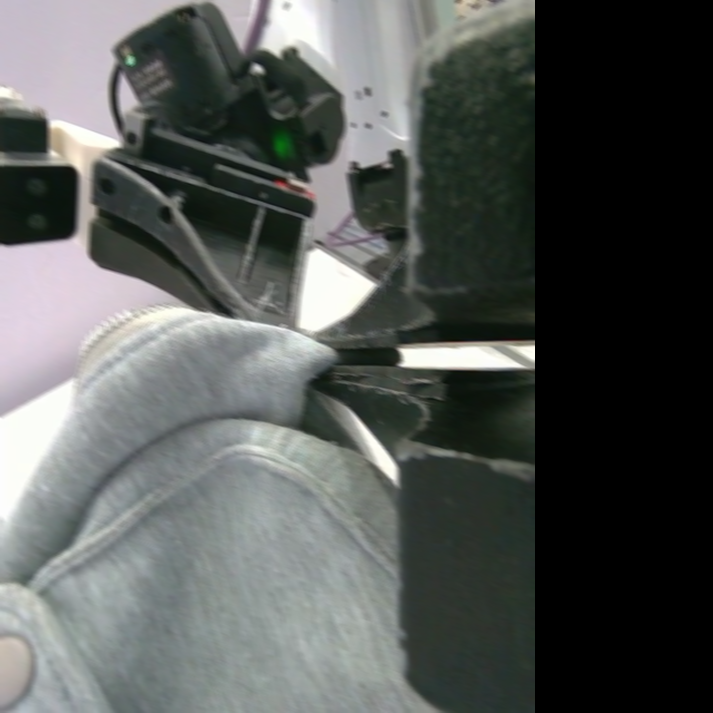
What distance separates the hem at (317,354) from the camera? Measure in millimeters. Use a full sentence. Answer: Relative to the camera, the hem at (317,354) sits at a depth of 126 mm.
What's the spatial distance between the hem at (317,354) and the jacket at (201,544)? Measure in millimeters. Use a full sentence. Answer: The actual distance between the hem at (317,354) and the jacket at (201,544) is close to 71 mm.
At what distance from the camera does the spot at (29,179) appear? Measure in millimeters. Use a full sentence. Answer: Relative to the camera, the spot at (29,179) sits at a depth of 207 mm.
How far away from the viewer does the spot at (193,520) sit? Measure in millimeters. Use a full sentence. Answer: The spot at (193,520) has a depth from the camera of 138 mm.
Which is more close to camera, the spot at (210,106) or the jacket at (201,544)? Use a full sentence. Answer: Looking at the spot at (210,106) and the jacket at (201,544), the camera sits closer to the jacket at (201,544).
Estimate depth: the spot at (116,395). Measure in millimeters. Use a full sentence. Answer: Along the camera's viewing axis, the spot at (116,395) is 122 mm out.
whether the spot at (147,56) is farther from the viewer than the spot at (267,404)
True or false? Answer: true
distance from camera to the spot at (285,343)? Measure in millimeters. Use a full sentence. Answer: The distance between the lens and the spot at (285,343) is 130 mm.
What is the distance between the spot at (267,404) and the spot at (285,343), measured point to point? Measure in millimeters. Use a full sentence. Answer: As the crow flies, the spot at (267,404) to the spot at (285,343) is 19 mm.
